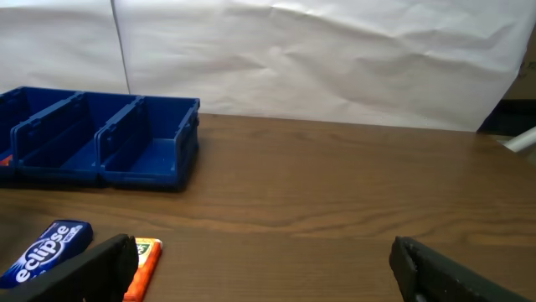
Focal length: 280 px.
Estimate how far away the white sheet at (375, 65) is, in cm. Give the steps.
Physical size ≈ 80.7 cm
Endpoints: (126, 65), (518, 65)
Apparent size = 518 − 126 = 392 px
Distance = focal length × physical size ÷ apparent size = 280 × 80.7 ÷ 392 = 57.6 cm
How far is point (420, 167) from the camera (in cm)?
48.8
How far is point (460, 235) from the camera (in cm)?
34.9
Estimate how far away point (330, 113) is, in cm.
61.8
